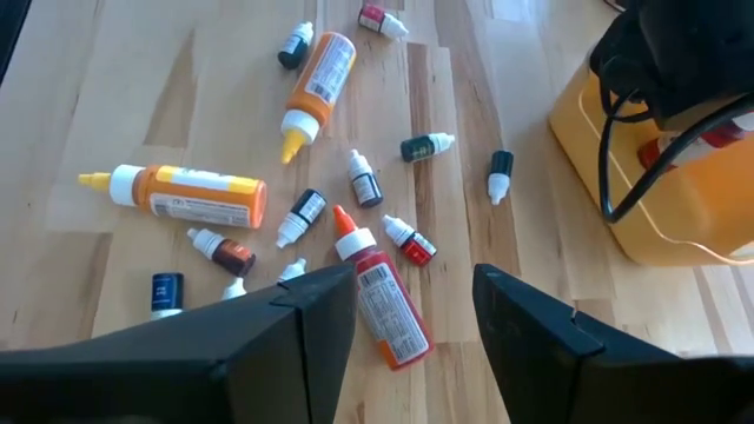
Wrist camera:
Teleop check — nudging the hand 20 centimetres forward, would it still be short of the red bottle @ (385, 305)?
No
